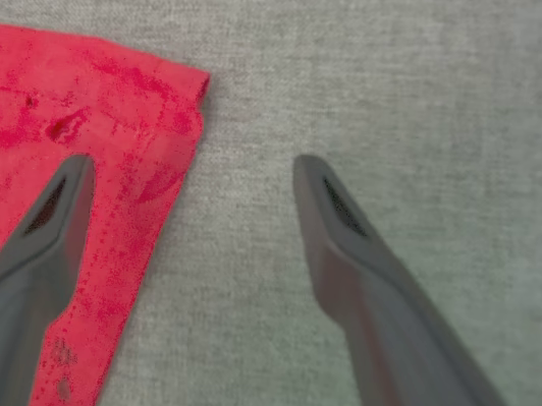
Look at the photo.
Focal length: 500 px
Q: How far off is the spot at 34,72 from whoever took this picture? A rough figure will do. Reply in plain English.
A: Relative to the camera, the spot at 34,72 sits at a depth of 13cm.
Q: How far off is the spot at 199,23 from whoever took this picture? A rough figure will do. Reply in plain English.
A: Relative to the camera, the spot at 199,23 sits at a depth of 13cm.
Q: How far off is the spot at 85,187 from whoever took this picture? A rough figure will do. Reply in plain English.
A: Relative to the camera, the spot at 85,187 sits at a depth of 9cm.
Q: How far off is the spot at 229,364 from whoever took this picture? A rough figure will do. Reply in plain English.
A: Relative to the camera, the spot at 229,364 sits at a depth of 12cm.
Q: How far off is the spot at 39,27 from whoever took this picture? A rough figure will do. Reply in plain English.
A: Relative to the camera, the spot at 39,27 sits at a depth of 13cm.
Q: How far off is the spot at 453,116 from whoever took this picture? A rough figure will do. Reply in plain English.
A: Relative to the camera, the spot at 453,116 sits at a depth of 12cm.
